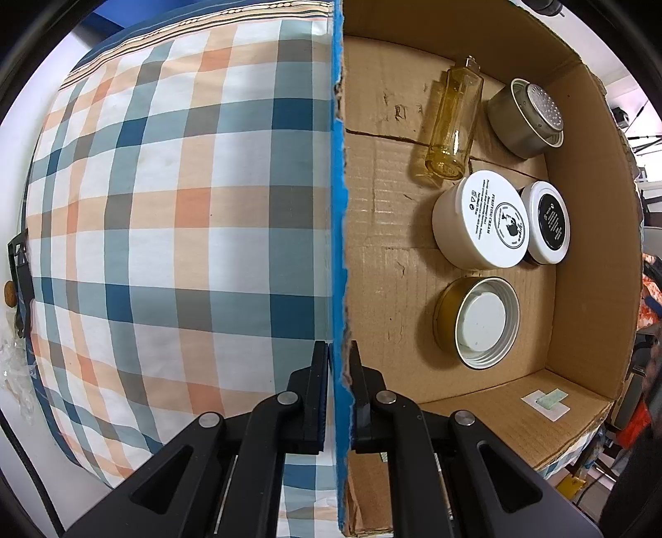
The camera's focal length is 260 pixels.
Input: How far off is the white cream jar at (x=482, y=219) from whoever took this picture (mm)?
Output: 157mm
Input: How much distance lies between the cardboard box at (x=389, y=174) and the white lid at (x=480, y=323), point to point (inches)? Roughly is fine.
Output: 6in
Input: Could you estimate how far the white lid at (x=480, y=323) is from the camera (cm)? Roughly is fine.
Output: 18cm
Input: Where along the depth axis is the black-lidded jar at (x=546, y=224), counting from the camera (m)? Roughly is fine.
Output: 0.17m
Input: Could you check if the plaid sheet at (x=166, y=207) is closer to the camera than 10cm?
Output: nope
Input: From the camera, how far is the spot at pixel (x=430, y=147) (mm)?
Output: 194mm
